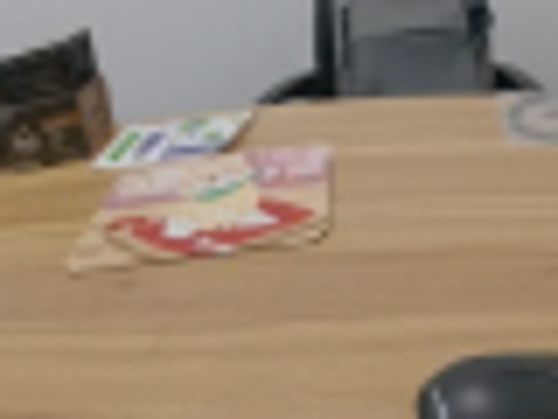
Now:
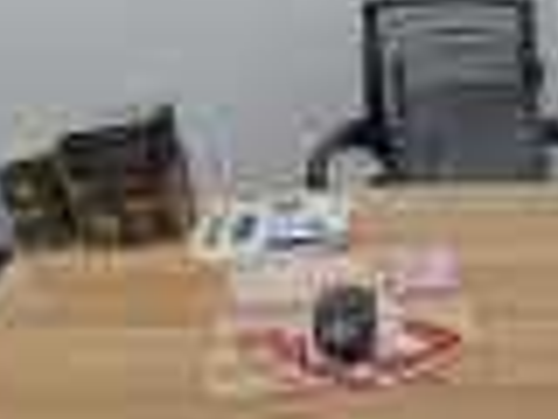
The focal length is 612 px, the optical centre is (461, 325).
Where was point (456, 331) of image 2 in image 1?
[306, 207]
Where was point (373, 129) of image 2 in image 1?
[323, 80]
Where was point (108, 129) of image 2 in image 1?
[32, 52]
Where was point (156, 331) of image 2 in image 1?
[44, 226]
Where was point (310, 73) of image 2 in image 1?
[275, 37]
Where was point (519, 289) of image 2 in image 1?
[388, 175]
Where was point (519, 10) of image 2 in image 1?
out of view
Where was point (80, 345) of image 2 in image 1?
out of view
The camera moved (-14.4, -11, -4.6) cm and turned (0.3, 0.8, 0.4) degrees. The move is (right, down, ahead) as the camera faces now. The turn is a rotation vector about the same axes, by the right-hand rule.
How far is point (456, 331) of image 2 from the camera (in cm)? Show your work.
Same point in image 1: (306, 207)
Lens distortion: small
Corrected for the turn = (306, 207) rotated by (-0.3, -0.8, -0.4) degrees = (296, 211)
Shift in x = 296 − 456 = -160 px
Pixels from centre = 296 − 461 = -165 px
Depth = (focal length × move right − pixels from centre × move ahead) ÷ shift = (612 × (-14.4) − (-165) × (-4.6)) ÷ (-160) = (-8812.8 − 759) ÷ (-160) = -9571.8 ÷ (-160) = 59.8 cm
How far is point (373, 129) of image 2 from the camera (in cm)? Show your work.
Same point in image 1: (323, 80)
Lens distortion: too large to triangulate
Estimated depth ≈ 142.4 cm
